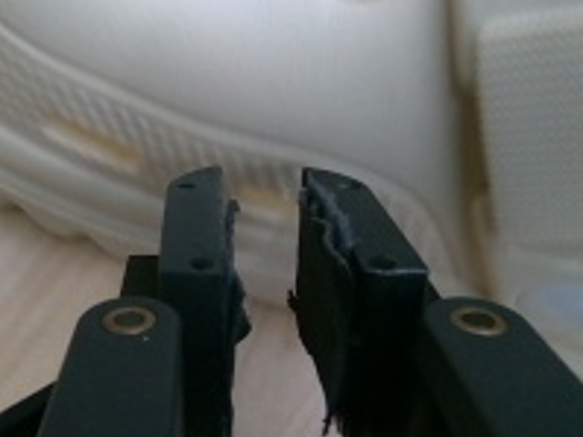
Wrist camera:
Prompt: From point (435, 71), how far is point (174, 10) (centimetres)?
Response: approximately 4.9 centimetres

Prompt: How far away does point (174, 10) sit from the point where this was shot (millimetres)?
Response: approximately 104 millimetres

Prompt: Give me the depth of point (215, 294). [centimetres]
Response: approximately 7.6 centimetres

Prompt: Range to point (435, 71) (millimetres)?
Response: approximately 121 millimetres

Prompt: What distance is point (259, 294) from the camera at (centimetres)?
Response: approximately 13.9 centimetres

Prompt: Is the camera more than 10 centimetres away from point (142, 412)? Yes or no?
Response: no

